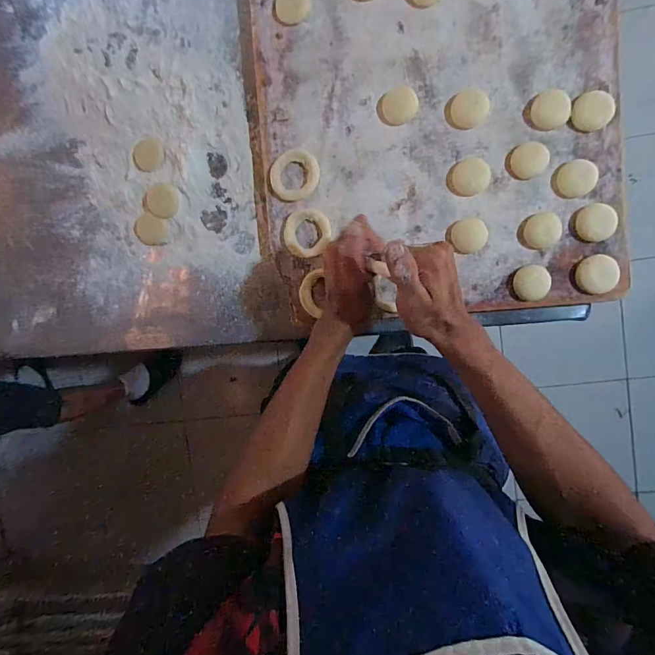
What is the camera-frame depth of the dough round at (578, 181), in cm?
45.3
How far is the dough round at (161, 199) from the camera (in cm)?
52.9
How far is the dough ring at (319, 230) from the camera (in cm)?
49.8
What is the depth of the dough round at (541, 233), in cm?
45.9
